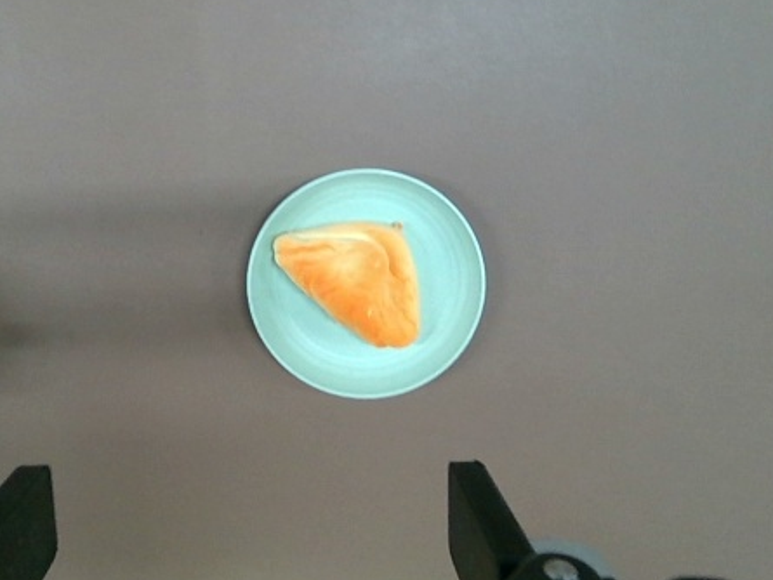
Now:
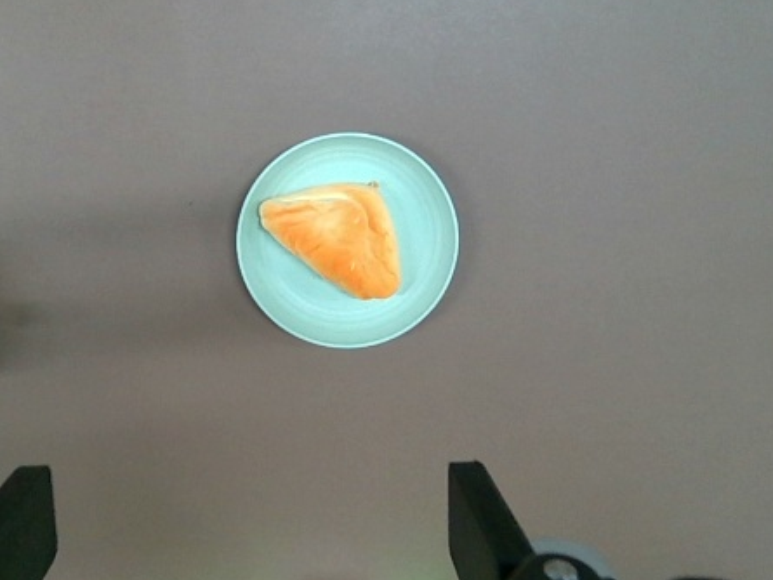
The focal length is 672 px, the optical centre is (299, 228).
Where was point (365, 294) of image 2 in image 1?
[381, 342]
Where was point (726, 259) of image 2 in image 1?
out of view
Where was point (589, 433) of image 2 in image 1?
[612, 505]
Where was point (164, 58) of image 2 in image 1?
[183, 77]
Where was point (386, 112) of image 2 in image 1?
[416, 149]
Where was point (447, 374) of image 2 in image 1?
[462, 431]
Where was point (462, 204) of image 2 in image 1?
[492, 252]
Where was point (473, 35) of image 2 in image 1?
[515, 73]
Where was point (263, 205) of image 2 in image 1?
[278, 240]
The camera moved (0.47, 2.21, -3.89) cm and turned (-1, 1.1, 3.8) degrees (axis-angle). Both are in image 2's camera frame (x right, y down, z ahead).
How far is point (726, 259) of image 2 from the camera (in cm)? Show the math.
Match in image 1: out of view, so can't triangulate
Depth by eye ≈ 62.9 cm
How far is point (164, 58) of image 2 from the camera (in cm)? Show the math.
Match in image 1: (183, 77)
Lens distortion: small
Corrected for the turn = (183, 77) rotated by (1, -1.1, -3.8) degrees = (159, 73)
Disparity in y = 73 - 58 = 15 px
Pixels from centre = 73 - 228 = -155 px
Depth = (focal length × move down - pixels from centre × move ahead) / disparity = (672 × 2.21 - (-155) × (-3.89)) / 15 = (1485.12 - 602.95) / 15 = 882.17 / 15 = 58.8 cm
